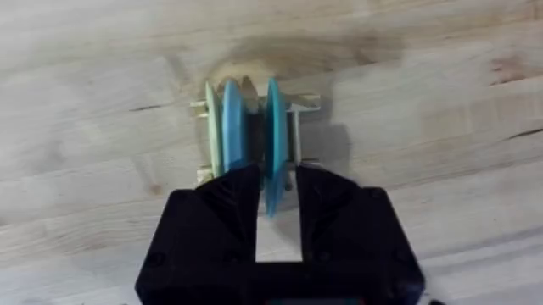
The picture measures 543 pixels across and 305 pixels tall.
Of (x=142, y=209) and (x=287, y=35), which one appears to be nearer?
(x=287, y=35)

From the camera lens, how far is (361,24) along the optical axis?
308 millimetres

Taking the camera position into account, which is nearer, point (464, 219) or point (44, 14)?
point (44, 14)

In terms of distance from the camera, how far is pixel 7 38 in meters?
0.296

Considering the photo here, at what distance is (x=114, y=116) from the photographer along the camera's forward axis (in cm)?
31.3

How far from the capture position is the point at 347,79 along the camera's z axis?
0.316 metres

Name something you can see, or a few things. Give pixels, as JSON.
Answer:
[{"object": "blue plate", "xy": [233, 123]}, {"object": "pale green plate", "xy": [209, 127]}, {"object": "turquoise plate", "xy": [273, 144]}]

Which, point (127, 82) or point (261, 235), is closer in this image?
point (127, 82)

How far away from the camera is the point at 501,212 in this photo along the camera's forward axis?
0.346 metres

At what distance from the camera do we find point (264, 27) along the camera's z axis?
30.5 centimetres

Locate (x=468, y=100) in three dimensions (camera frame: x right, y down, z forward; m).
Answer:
(0.203, -0.050, 0.325)

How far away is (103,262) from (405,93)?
0.369 m

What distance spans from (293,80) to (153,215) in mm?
205

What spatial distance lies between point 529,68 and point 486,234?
7.28 inches

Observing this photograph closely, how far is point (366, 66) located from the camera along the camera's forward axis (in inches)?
12.40

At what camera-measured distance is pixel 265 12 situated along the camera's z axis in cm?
30.2

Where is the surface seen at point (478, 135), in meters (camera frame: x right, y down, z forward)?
(0.218, -0.013, 0.332)

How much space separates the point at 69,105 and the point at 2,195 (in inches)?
4.72
